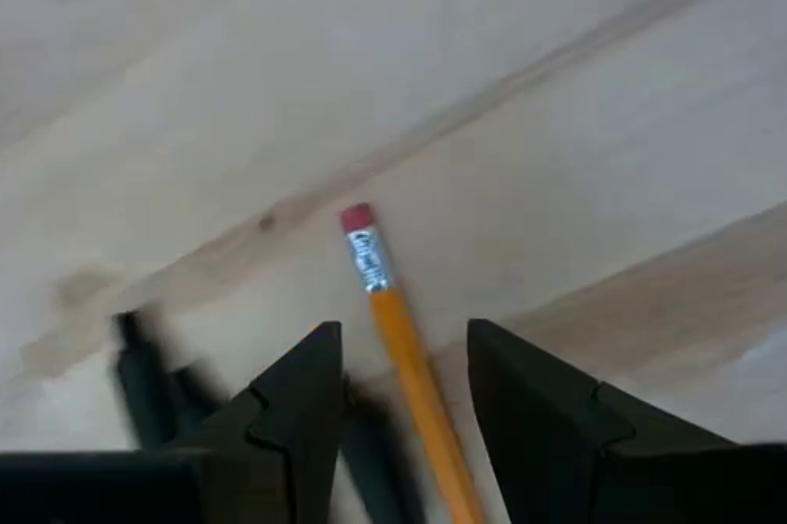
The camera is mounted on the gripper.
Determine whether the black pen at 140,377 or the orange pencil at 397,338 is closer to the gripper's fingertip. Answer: The orange pencil is closer.
